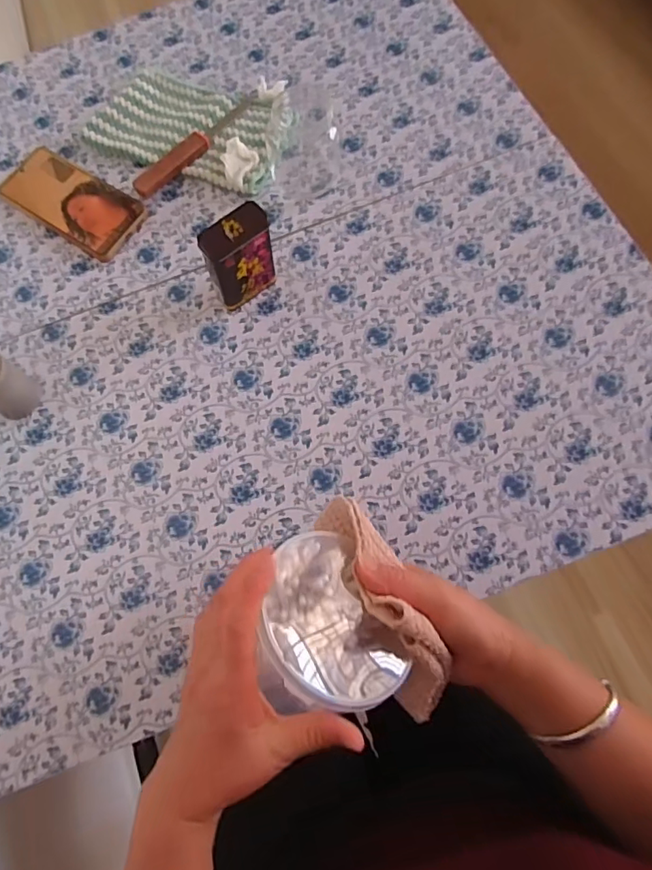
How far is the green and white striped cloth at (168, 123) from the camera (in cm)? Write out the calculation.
Opposite edges: (82, 128), (273, 167)
Actual size ≈ 21.7 cm
Size in the image = sqrt((273 - 82)^2 + (167 - 128)^2) = 195 px
Focal length ≈ 520 px
Depth = focal length * actual size / size in the image = 520 * 21.7 / 195 = 57.9 cm
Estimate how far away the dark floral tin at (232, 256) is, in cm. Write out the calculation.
Opposite edges: (225, 215), (260, 293)
Actual size ≈ 8.0 cm
Size in the image = sqrt((260 - 225)^2 + (293 - 215)^2) = 85 px
Depth = focal length * actual size / size in the image = 520 * 8.0 / 85 = 48.9 cm
